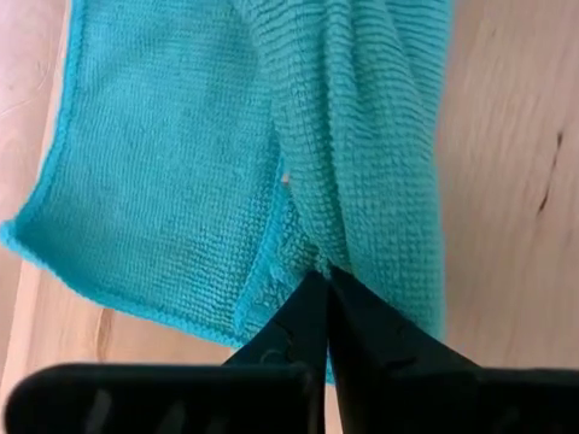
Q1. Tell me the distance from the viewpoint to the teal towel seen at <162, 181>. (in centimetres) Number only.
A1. 13.7

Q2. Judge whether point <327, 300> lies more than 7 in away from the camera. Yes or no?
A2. no

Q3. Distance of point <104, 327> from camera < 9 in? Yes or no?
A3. yes

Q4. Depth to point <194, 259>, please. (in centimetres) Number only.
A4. 13.2

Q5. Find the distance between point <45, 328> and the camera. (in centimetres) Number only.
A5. 15.0

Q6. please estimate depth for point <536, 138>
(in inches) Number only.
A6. 3.9

